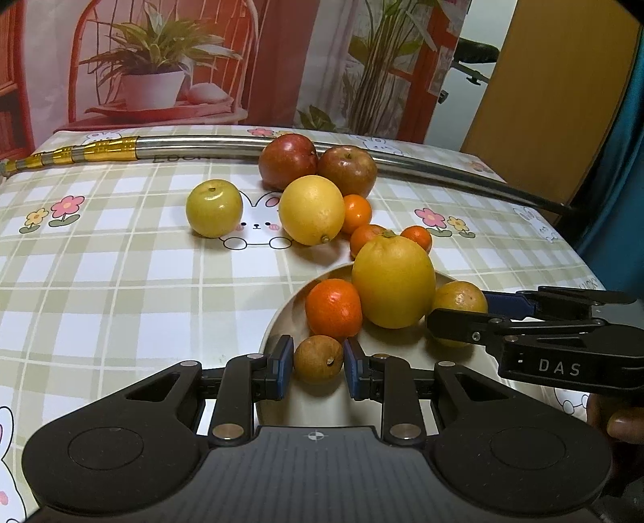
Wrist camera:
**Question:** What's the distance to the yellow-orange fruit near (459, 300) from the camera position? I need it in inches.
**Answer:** 6.9 inches

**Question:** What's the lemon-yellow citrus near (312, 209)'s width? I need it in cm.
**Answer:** 5.3 centimeters

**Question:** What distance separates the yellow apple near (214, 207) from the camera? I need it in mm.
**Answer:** 207 millimeters

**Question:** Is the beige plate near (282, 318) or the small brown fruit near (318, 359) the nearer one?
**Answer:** the small brown fruit

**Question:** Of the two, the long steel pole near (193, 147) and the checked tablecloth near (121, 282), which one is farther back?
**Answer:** the long steel pole

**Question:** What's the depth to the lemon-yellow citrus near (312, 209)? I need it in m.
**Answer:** 0.218 meters

